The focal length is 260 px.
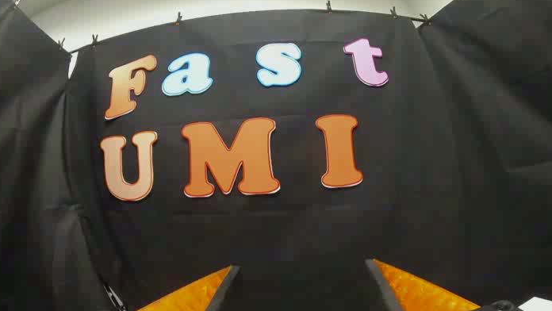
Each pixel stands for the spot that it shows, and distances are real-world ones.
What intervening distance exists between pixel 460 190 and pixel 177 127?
1291 millimetres

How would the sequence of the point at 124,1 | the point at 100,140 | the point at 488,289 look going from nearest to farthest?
the point at 488,289 → the point at 100,140 → the point at 124,1

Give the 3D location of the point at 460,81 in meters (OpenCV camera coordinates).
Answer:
(0.914, -0.445, 1.019)

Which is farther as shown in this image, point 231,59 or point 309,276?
point 231,59

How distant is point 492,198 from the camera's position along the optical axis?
79.9 cm

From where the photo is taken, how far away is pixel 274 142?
1.05m

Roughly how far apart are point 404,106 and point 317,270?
92.6cm

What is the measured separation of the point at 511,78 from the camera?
2.474 ft

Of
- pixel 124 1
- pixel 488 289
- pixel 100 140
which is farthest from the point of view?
pixel 124 1

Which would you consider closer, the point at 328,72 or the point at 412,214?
the point at 412,214

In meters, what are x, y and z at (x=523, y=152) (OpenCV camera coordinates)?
(0.970, -0.025, 0.674)

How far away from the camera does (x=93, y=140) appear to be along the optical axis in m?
1.13

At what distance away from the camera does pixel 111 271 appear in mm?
1006

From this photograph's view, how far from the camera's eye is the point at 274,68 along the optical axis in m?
1.16

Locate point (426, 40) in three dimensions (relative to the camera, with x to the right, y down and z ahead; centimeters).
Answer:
(91.7, -84.4, 128.1)

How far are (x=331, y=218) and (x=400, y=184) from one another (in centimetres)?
33.6

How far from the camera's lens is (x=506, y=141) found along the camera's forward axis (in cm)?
76.4

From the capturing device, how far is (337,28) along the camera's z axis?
1266 millimetres

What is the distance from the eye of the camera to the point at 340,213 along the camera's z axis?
971 mm

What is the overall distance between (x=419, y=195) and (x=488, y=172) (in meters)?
0.35

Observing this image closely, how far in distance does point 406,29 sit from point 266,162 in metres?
1.26

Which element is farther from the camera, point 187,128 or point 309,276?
point 187,128

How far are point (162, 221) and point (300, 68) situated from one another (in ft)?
3.29
